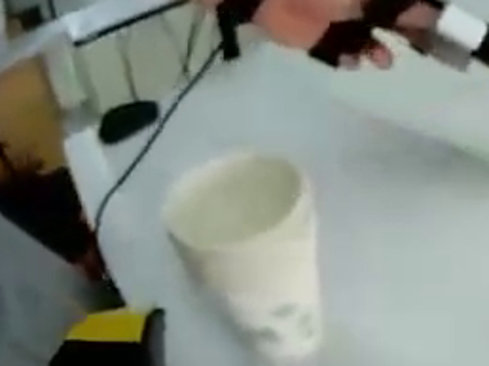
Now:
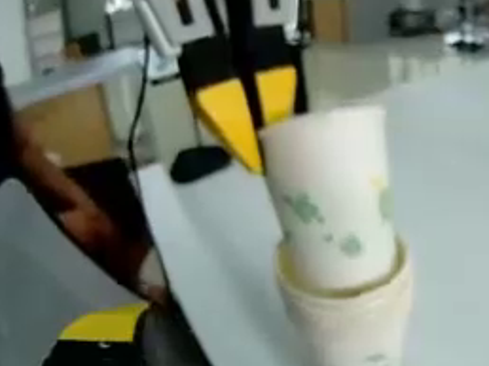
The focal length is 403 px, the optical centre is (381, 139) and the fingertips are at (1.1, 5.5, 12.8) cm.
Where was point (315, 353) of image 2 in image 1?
[229, 309]
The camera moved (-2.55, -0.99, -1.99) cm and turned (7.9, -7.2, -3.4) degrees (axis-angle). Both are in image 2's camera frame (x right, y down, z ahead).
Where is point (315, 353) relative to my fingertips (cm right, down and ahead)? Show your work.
Same point in image 1: (229, 309)
Lens distortion: too large to triangulate
Depth: about 20.4 cm
Right of the camera: about -3.7 cm
Down from the camera: about 12.2 cm
From the fingertips = (right, down, depth) - fingertips = (-3.7, 12.2, 20.4) - (1.1, 5.5, 12.8) = (-4.8, 6.7, 7.6) cm
Between the fingers? no
